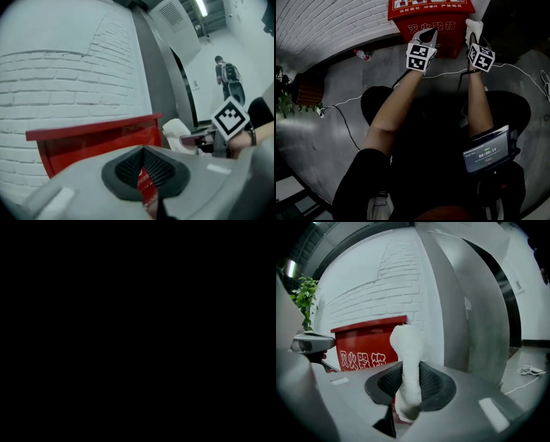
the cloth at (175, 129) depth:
21.1 centimetres.
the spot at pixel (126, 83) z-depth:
49.3 centimetres.
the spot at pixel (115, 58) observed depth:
46.9 centimetres.
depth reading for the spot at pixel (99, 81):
37.7 centimetres.
